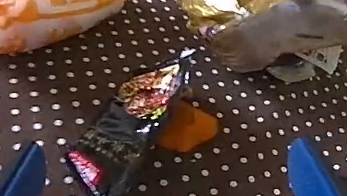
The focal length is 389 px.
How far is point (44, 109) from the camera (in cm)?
21.0
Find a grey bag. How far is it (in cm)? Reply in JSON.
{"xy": [288, 33], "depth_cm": 23.1}
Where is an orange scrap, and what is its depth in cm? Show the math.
Pixel: (191, 125)
Edges: (178, 153), (200, 107)
Size in pixels = √((200 − 178)² + (153 − 107)²) = 51 px
Actual size ≈ 2.9 cm
Depth = focal length × actual size / size in pixels = 389 × 2.9 / 51 = 22.1 cm
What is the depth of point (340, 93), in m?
0.270
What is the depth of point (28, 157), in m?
0.102
